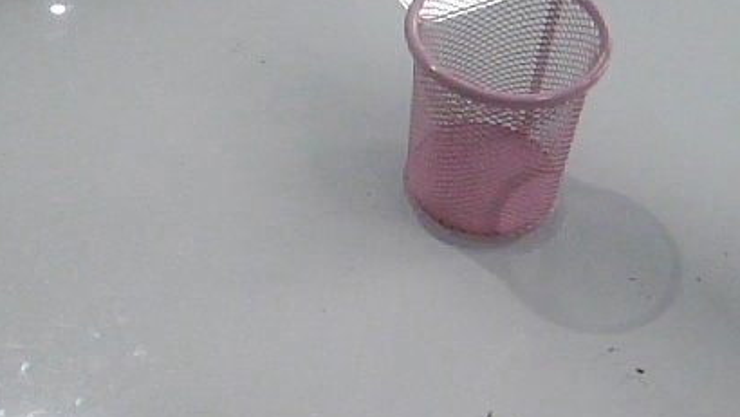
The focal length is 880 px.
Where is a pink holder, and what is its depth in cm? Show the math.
Position in the image: (508, 42)
Edges: (413, 101), (582, 103)
Size in the image = √((582 - 413)² + (103 - 101)²) = 169 px
Actual size ≈ 7.5 cm
Depth = focal length · actual size / size in the image = 880 · 7.5 / 169 = 39.1 cm
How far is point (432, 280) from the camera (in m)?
0.425
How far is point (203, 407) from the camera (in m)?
0.378
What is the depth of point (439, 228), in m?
0.443
